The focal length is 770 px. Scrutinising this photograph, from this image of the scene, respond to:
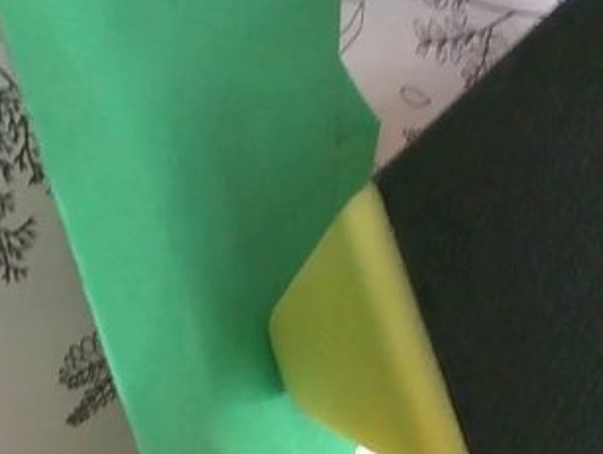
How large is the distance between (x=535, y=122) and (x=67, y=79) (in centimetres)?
6.3

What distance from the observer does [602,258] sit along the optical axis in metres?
0.08

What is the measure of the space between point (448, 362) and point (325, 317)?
0.063ft

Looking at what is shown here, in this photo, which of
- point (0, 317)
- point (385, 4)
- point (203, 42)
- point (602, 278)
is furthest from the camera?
point (385, 4)

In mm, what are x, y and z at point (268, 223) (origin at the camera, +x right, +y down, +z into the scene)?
(-6, -1, 122)

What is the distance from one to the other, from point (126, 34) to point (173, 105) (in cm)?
1.3

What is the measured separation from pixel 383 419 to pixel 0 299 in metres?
0.05

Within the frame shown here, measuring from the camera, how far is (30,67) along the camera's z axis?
10.2 cm

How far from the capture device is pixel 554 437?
0.08m

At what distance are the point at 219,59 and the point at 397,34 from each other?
4.2 cm

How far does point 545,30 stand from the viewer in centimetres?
7.7

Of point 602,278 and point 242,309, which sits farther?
point 242,309

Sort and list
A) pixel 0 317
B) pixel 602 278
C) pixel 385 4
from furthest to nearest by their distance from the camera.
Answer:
1. pixel 385 4
2. pixel 0 317
3. pixel 602 278

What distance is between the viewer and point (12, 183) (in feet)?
0.34

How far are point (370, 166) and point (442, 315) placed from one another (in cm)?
5.8

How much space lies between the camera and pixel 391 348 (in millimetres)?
85

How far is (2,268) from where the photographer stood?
0.331 feet

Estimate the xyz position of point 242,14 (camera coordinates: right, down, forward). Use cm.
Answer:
(-1.0, -3.5, 12.8)

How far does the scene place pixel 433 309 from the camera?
0.273 ft

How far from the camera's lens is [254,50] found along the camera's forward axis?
0.13 m

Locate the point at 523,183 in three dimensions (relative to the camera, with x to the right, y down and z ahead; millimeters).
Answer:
(22, -4, 79)

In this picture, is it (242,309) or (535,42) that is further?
(242,309)
